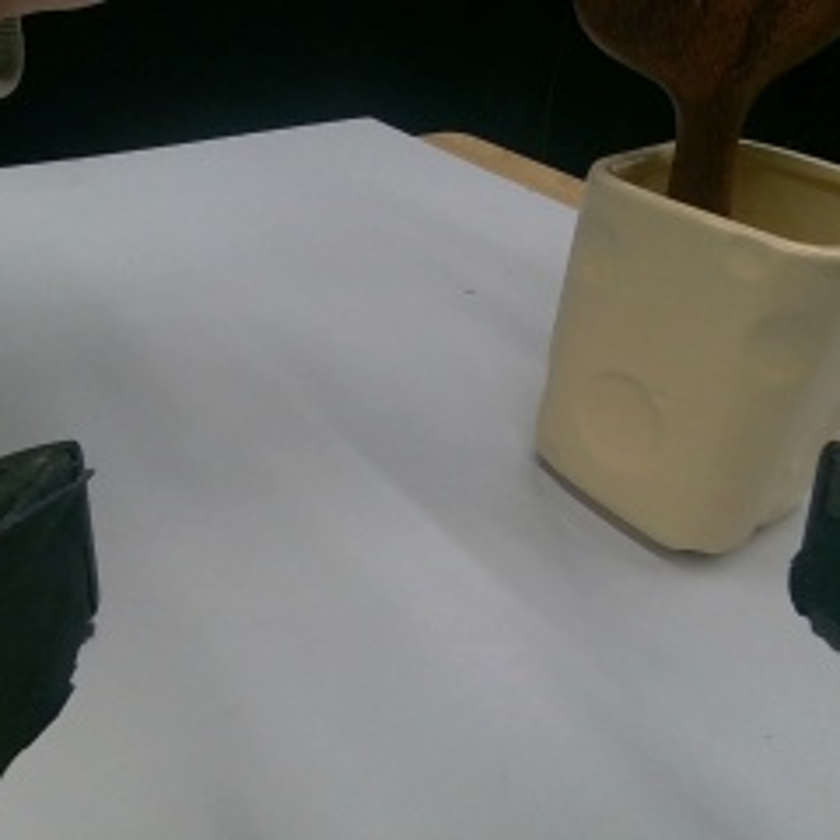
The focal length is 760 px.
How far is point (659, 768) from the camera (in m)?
0.188
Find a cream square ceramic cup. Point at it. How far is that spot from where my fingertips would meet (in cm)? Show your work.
Where the fingertips would meet: at (440, 463), depth ≈ 11.2 cm
Cream square ceramic cup: at (726, 348), depth ≈ 20.0 cm
Forward = object depth − fingertip depth = 20.0 − 11.2 = 8.8 cm
Right of the fingertips ≈ 8.2 cm
Down from the fingertips ≈ -2.5 cm
Total distance = √(forward² + right² + down²) = √(8.8² + 8.2² + (-2.5)²) = 12.3 cm
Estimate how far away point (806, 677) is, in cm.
21.2
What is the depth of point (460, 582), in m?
0.235
